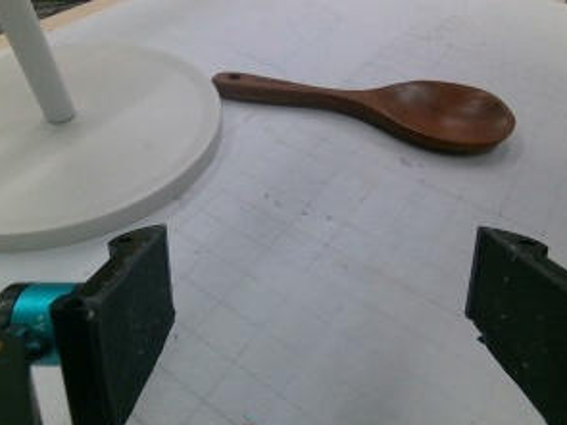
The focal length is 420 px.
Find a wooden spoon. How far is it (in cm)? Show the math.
Location: (408, 106)
Edge pixels: (220, 92), (514, 125)
Apparent span = sqrt((514 - 220)^2 + (125 - 92)^2) = 296 px
True span ≈ 20.4 cm
Distance = focal length * true span / apparent span = 420 * 20.4 / 296 = 28.9 cm
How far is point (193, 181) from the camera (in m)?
0.25
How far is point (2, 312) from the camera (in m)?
0.08
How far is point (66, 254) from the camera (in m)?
0.21
